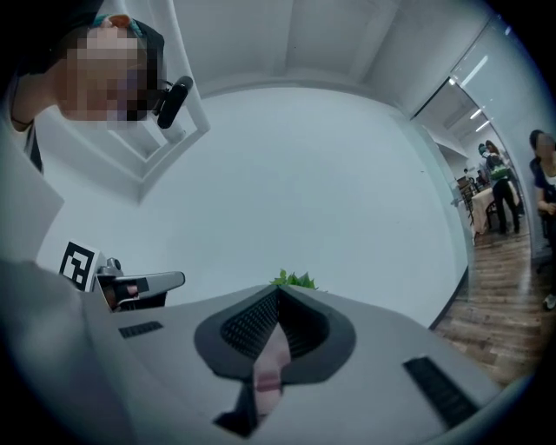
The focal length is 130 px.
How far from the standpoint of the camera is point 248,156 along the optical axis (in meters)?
0.673

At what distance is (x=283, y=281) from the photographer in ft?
1.545

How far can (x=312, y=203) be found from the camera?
635 millimetres

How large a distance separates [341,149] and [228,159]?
70.7 centimetres

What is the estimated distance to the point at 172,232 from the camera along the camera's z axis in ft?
1.801

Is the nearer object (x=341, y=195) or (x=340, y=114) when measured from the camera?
(x=341, y=195)

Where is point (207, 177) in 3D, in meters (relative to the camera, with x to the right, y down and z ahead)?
(-0.378, -0.230, 0.626)

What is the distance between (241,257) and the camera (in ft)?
1.813

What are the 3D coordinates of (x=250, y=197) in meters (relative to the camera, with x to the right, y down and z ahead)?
(-0.134, -0.112, 0.618)

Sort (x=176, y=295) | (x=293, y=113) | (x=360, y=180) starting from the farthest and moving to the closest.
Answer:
(x=293, y=113) → (x=360, y=180) → (x=176, y=295)

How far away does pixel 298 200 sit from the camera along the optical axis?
24.95 inches

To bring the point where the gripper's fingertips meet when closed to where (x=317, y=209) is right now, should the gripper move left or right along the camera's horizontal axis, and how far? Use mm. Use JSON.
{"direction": "right", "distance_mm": 202}

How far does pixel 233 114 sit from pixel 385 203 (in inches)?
46.78

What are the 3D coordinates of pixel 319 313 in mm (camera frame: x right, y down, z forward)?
(23, 52, 63)

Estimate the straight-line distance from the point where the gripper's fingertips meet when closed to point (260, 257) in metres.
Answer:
0.471

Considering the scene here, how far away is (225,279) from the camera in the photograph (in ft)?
1.721

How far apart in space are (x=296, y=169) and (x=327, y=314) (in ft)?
2.305

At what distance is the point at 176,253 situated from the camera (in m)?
0.529

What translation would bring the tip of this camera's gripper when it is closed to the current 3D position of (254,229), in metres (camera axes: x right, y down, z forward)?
(-0.099, -0.012, 0.479)

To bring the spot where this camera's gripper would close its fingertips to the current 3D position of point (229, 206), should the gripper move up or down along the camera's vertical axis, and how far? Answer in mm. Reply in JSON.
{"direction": "up", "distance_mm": 122}

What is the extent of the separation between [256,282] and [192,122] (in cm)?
113.5

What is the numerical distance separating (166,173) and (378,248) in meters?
1.296

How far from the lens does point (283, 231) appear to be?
1.946ft

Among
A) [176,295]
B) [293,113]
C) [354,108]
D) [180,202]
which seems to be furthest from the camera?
[354,108]

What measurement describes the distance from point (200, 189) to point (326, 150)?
2.493ft

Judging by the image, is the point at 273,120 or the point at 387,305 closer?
the point at 387,305

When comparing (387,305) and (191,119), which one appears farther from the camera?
(191,119)
